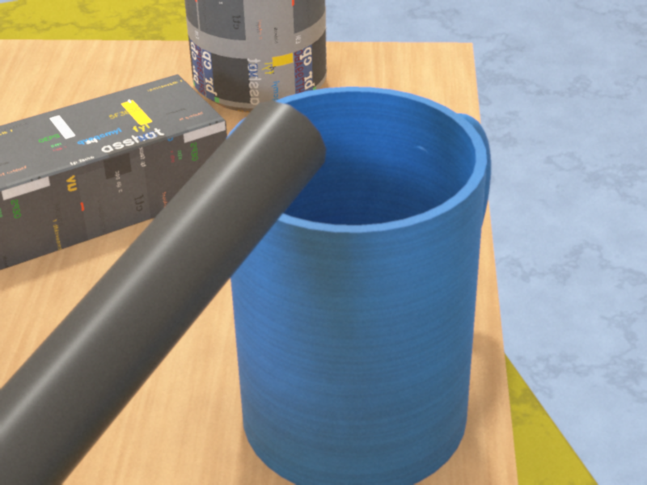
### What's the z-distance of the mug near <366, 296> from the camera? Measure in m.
about 0.320 metres

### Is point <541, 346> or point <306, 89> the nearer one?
point <306, 89>

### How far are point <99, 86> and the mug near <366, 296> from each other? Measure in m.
about 0.302 metres

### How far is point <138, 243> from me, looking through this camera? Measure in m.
about 0.254 metres

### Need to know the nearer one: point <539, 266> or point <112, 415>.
point <112, 415>

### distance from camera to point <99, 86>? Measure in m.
about 0.580 metres

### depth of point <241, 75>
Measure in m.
about 0.539 metres

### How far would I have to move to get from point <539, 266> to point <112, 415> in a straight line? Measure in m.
about 1.467 metres

